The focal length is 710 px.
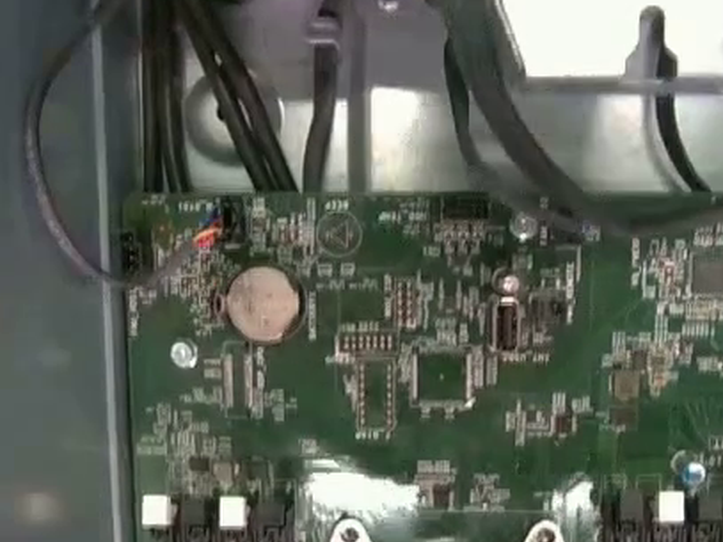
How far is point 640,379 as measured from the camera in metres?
0.190

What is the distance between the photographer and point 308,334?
0.649 ft

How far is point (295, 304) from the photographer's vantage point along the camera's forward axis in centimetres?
19.1

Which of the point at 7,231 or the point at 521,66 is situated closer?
the point at 521,66

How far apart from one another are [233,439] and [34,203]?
81mm

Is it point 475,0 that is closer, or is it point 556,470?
point 475,0

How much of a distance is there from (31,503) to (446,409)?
0.345 ft

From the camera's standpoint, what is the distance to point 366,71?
8.28 inches

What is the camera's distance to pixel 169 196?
0.202m

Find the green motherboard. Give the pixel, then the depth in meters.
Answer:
(446, 368), 0.194 meters

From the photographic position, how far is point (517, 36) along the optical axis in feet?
0.366

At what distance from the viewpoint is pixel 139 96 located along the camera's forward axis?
21.6 cm

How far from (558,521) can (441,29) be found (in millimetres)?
144

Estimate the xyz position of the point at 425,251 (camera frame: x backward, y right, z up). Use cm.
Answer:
(-19.5, 1.8, 0.5)

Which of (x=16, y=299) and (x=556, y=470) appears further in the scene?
(x=556, y=470)

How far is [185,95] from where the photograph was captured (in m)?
0.216

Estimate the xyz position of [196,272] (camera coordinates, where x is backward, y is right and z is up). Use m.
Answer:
(-0.200, -0.046, -0.001)

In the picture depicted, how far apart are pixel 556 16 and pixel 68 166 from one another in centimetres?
12.2
